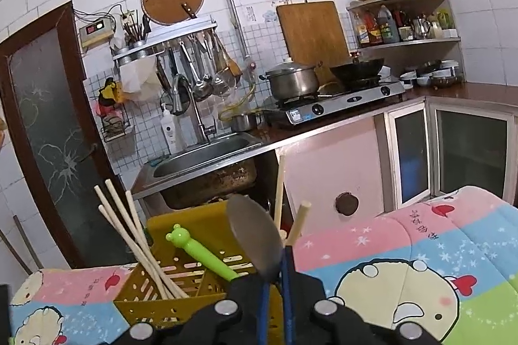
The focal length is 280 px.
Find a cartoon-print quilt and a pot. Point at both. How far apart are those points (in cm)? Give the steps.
Cartoon-print quilt: at (474, 291), depth ≈ 22.7 cm
Pot: at (295, 81), depth ≈ 123.9 cm
Difference across the image ≈ 60.7 cm
Depth difference = 123.9 - 22.7 = 101.2 cm
Straight-line distance = sqrt(difference across the image^2 + depth difference^2) = sqrt(60.7^2 + 101.2^2) = 118.0 cm
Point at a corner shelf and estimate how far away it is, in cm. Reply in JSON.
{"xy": [407, 23], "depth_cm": 150.4}
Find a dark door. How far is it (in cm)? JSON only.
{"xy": [49, 121], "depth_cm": 121.2}
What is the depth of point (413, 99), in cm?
128.9
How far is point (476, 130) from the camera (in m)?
1.062
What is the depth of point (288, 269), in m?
0.105
